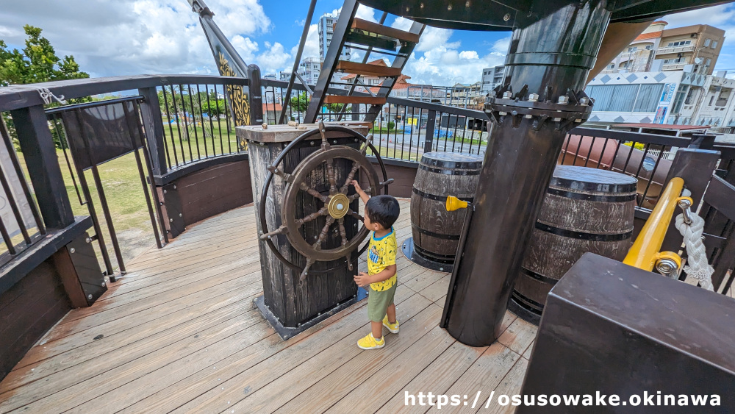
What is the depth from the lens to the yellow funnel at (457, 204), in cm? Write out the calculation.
Edge pixels: (445, 204), (469, 204)
Real size parallel to the image plane ≈ 13.5 cm
Size in pixels = 469 - 445 = 24 px
Focal length ≈ 300 px
Depth = focal length × real size / size in pixels = 300 × 13.5 / 24 = 168.8 cm
